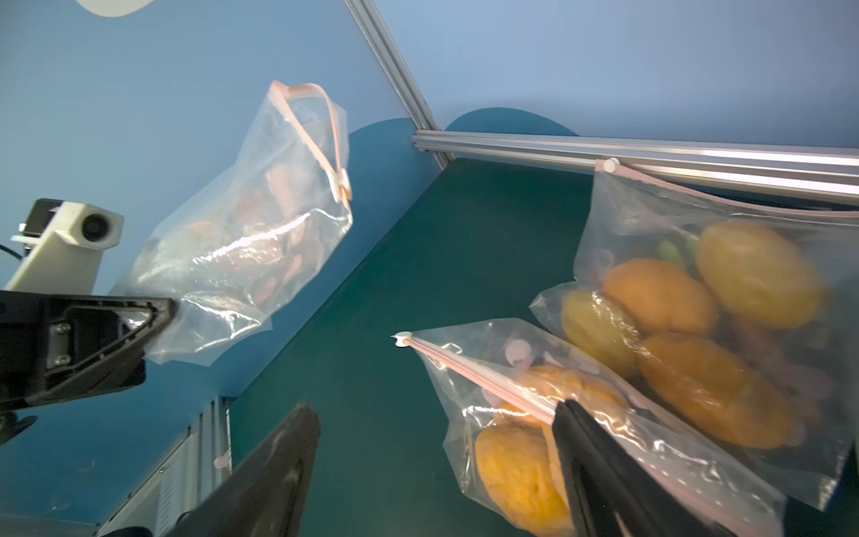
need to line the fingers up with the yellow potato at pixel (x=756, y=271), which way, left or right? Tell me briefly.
From what I can see, right.
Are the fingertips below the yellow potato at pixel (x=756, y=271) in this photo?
Yes.
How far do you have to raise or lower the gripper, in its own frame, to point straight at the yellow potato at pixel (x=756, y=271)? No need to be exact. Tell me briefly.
It's 24 millimeters down.
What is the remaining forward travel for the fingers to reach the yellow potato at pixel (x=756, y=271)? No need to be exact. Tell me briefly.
138 millimeters more.
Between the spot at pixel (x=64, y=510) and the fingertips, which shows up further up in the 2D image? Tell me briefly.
In the 2D image, the fingertips appear further up.
